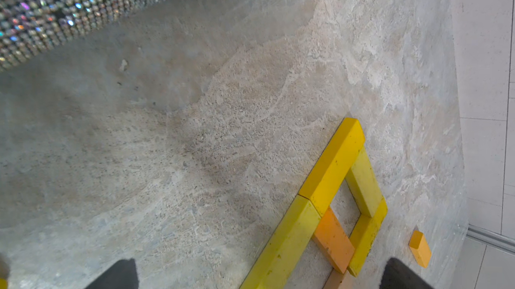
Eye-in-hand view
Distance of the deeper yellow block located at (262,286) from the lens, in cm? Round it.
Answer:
19
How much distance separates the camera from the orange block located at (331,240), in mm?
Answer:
242
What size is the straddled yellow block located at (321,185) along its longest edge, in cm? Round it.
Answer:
9
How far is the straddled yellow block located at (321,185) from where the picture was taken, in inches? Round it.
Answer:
9
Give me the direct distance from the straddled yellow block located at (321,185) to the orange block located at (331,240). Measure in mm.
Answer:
61
